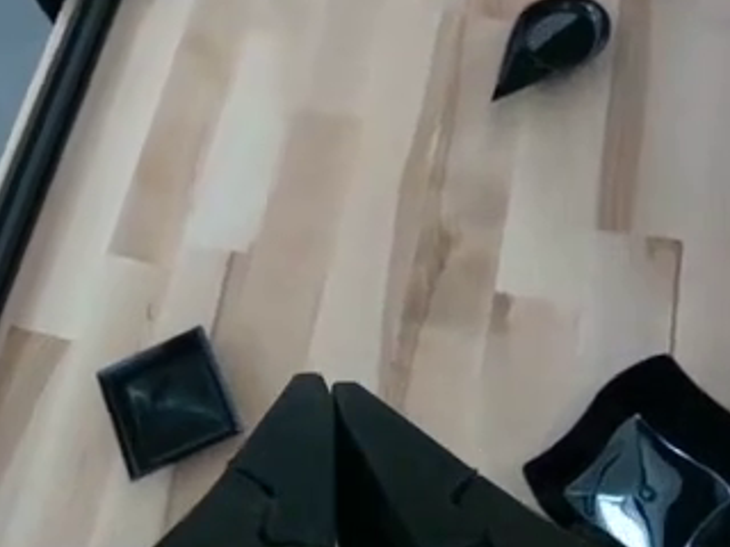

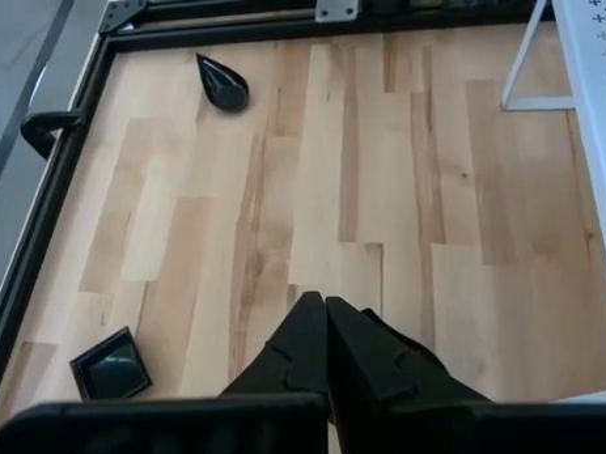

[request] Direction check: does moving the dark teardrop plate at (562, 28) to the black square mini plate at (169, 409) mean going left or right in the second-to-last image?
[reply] Left.
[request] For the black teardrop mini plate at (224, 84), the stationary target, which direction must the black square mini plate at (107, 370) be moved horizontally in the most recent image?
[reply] Right.
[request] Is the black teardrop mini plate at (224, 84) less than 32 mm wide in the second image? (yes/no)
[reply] No.
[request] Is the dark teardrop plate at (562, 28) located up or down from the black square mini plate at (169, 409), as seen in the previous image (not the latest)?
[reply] Up.
